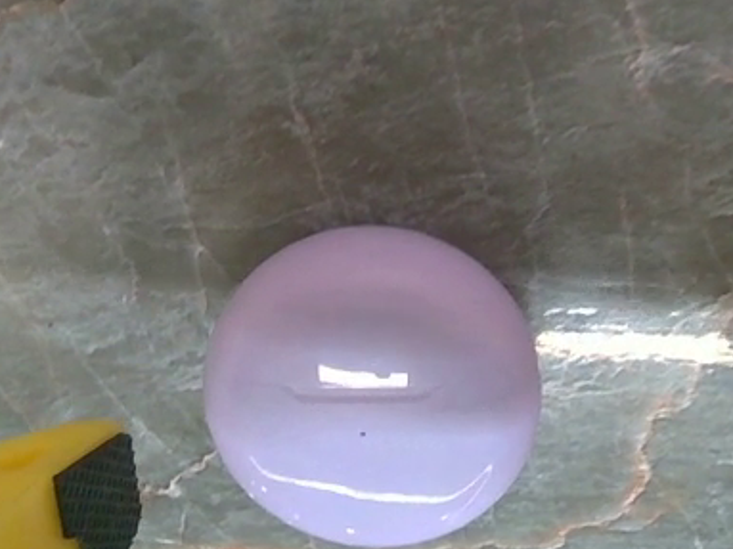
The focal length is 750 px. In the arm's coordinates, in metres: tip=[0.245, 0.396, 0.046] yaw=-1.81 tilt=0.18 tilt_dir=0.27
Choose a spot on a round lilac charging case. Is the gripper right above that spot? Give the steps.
Round lilac charging case: at (374, 383)
Spot straight below the gripper: (443, 407)
Error right in the picture ≈ -0.009 m
Error up in the picture ≈ 0.003 m
Picture right, in the arm's axes = (cos(yaw), sin(yaw)) = (cos(-1.81), sin(-1.81)) = (-0.237, -0.972)
Picture up, in the arm's axes = (-sin(yaw), cos(yaw)) = (0.972, -0.237)
Move = error right * picture right + error up * picture up = -0.009 * (-0.237, -0.972) + 0.003 * (0.972, -0.237) = (0.005, 0.008) m
Goal = tip + move = (0.245, 0.396) + (0.005, 0.008) = (0.250, 0.404) m
Length of the move = sqrt(0.005^2 + 0.008^2) = 0.009 m
Lined up (within 0.02 m)? 0.009 < 0.02, so yes
